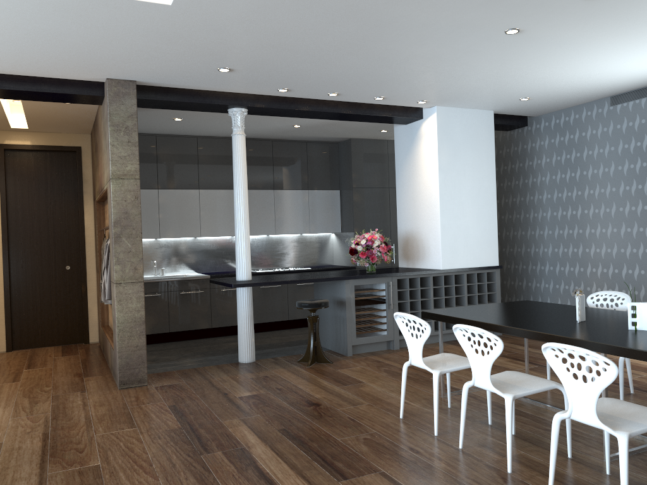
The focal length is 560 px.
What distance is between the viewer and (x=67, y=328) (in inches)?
313

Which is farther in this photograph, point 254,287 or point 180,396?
point 254,287

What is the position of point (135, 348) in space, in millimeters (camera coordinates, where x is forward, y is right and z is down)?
(5464, -1833, 1032)

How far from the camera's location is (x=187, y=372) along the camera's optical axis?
6018 mm

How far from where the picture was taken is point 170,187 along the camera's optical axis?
8252 millimetres

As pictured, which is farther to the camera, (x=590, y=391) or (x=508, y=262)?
(x=508, y=262)

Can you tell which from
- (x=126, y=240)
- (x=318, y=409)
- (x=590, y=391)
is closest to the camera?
(x=590, y=391)

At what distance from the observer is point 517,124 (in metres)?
7.98

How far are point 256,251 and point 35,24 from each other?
5.54 meters

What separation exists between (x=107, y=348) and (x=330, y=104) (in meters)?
3.89

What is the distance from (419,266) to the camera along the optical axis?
748 cm

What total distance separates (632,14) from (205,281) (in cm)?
600

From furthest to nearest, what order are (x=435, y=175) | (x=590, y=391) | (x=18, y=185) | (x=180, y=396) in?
(x=18, y=185), (x=435, y=175), (x=180, y=396), (x=590, y=391)

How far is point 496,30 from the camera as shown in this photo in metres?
4.47

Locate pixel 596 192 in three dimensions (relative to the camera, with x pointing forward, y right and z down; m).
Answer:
(7.08, 3.45, -0.63)

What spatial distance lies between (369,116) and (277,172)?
238 cm

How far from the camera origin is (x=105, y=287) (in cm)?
617

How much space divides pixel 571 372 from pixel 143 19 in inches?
141

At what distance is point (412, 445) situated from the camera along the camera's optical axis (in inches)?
146

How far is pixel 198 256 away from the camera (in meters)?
8.80

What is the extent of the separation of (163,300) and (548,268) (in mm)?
5380

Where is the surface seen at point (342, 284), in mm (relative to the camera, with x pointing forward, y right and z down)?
(6591, 219, 494)
